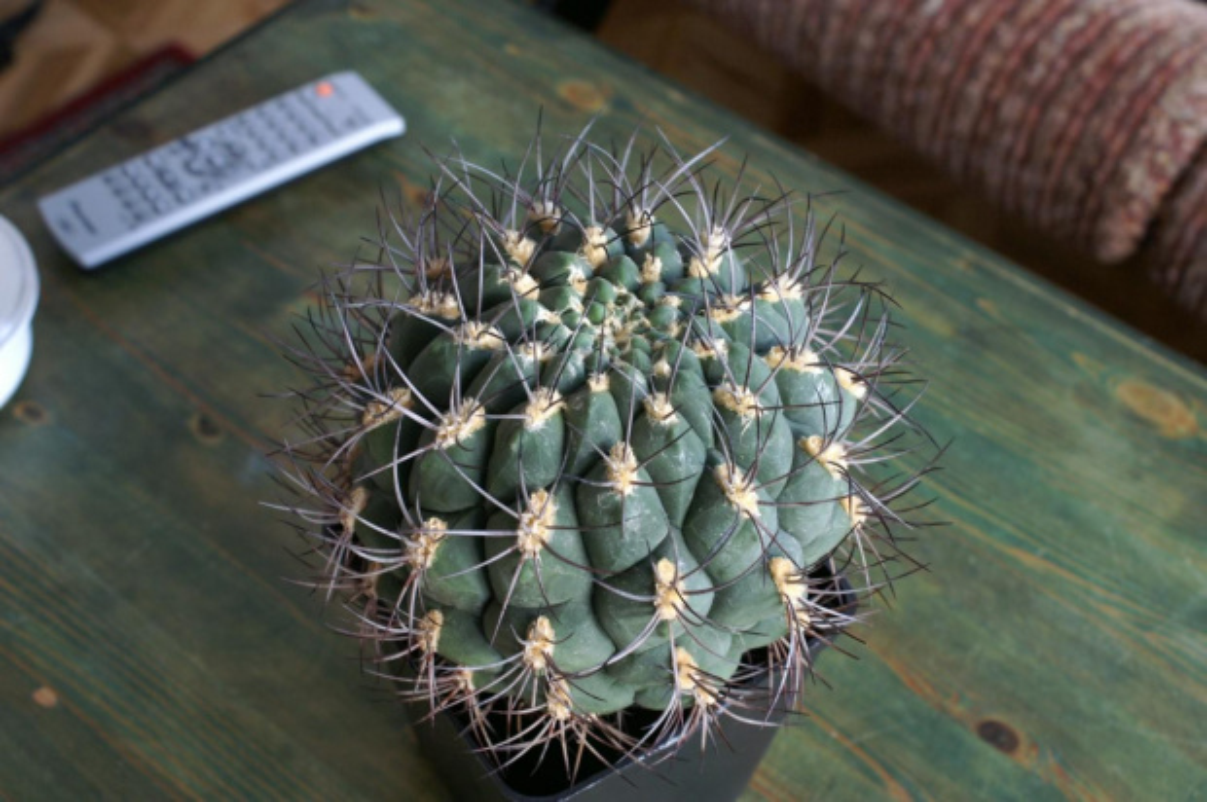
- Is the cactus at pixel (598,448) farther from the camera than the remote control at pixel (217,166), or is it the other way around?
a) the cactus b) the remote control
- b) the remote control
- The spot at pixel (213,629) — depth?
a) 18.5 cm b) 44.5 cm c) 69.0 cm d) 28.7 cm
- c) 69.0 cm
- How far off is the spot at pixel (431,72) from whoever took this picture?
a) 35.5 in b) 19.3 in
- a) 35.5 in
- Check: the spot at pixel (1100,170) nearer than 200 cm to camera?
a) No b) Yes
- b) Yes
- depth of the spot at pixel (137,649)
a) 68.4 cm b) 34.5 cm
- a) 68.4 cm
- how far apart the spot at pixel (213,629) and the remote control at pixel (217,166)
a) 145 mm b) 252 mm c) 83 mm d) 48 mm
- b) 252 mm
